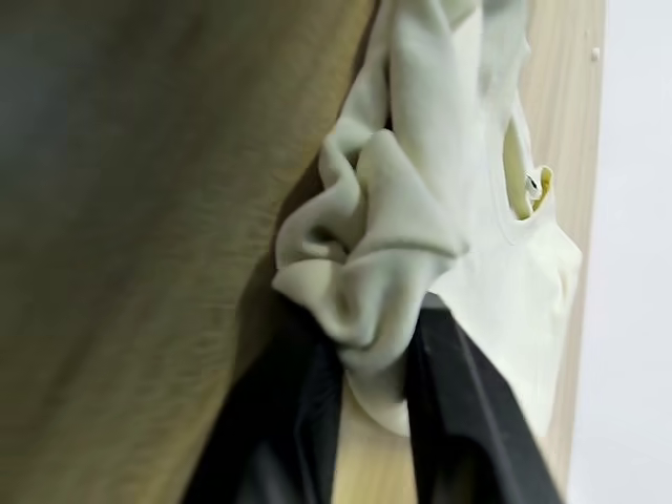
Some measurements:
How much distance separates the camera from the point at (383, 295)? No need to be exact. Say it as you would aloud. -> Three inches
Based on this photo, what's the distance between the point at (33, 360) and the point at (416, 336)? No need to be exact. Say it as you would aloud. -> Three inches
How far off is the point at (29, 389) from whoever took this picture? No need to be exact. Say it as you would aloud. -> Three inches
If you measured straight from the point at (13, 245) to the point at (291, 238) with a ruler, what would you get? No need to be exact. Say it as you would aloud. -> Two inches
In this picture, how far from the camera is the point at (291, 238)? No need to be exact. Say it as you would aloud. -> Three inches
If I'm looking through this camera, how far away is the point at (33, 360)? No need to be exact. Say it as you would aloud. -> Three inches
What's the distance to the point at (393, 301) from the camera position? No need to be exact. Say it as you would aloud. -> Three inches
